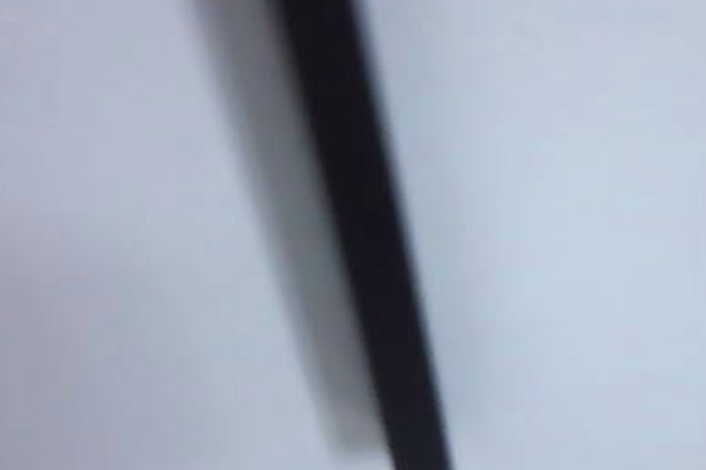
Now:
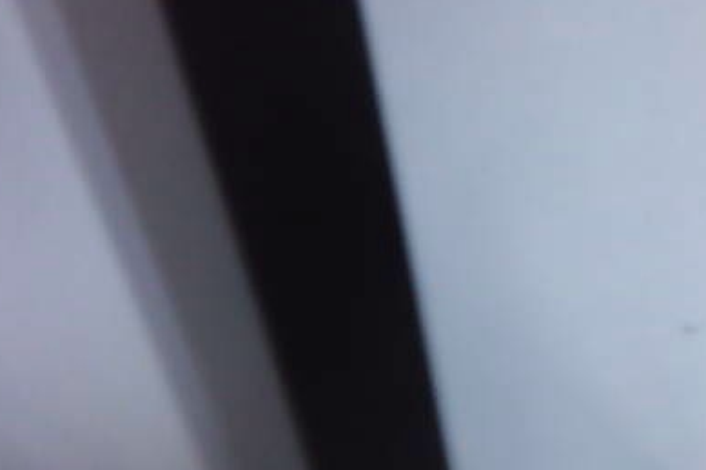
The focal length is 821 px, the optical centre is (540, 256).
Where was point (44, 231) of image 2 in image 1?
out of view
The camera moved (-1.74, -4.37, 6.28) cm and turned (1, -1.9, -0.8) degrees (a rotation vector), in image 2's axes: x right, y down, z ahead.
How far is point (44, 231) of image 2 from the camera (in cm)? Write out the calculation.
In image 1: out of view, so can't triangulate
Estimated depth ≈ 7.5 cm
